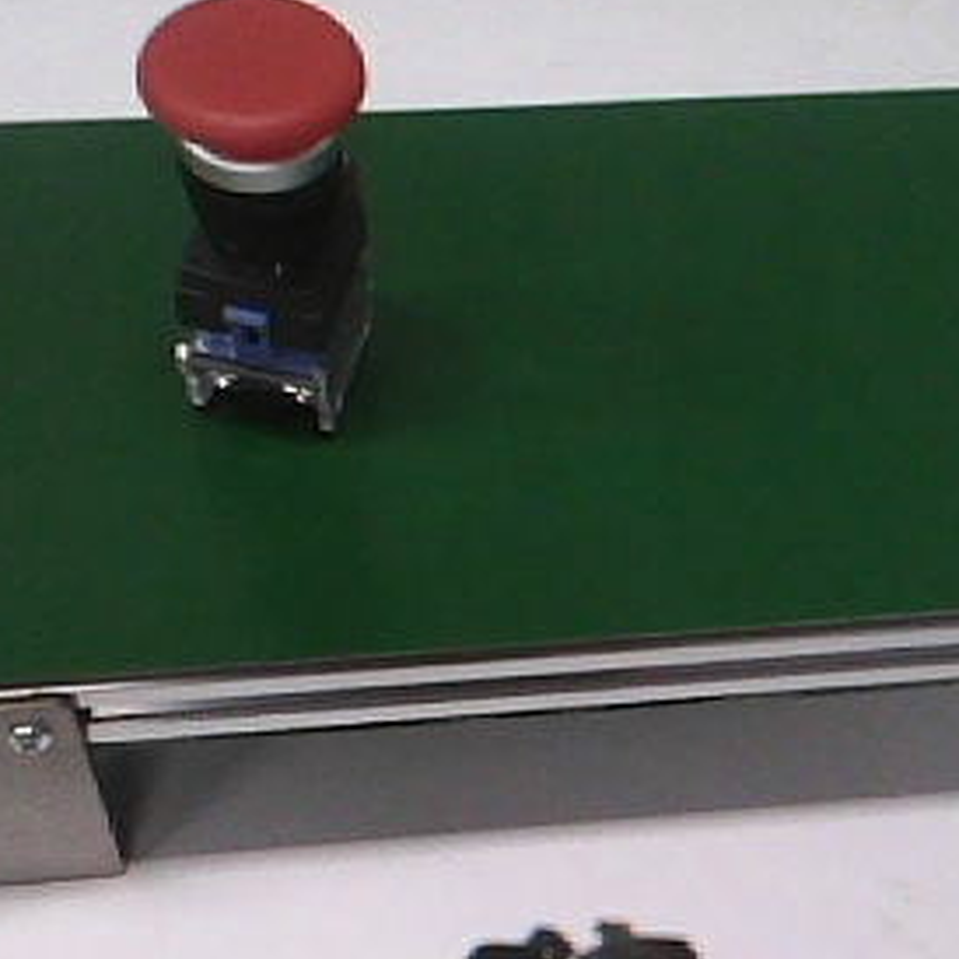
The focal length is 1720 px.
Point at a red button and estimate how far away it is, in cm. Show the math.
Position in the image: (250, 75)
Edge pixels: (138, 78), (365, 78)
Size in pixels = 365 - 138 = 227 px
Real size: about 3.8 cm
Distance from the camera = focal length * real size / size in pixels = 1720 * 3.8 / 227 = 28.8 cm
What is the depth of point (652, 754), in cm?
39.2
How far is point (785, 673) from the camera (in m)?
0.33
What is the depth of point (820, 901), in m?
0.37
